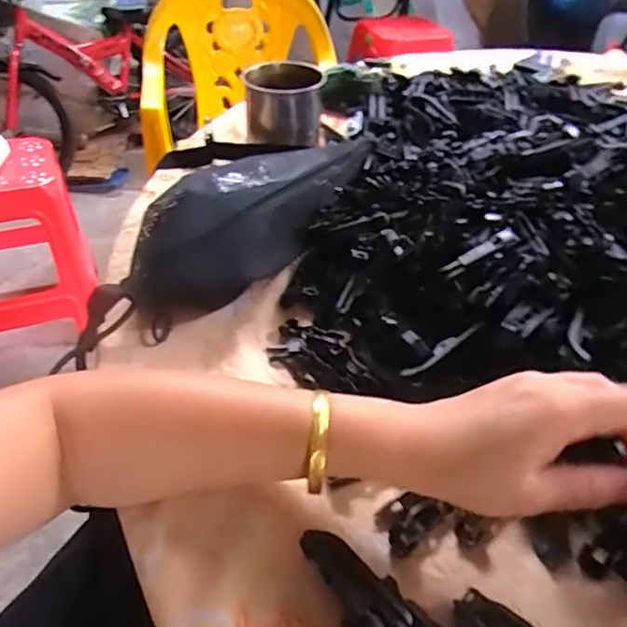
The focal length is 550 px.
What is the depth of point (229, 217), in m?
0.473
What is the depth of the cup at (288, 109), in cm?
66.0
